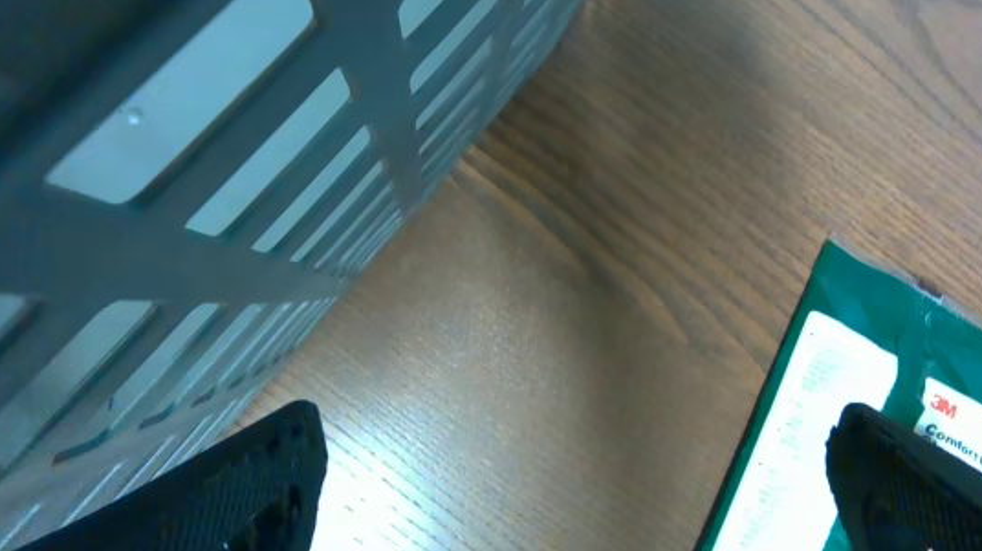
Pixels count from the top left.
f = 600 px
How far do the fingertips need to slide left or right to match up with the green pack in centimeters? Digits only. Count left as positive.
-16.1
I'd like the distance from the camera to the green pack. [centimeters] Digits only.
30.4
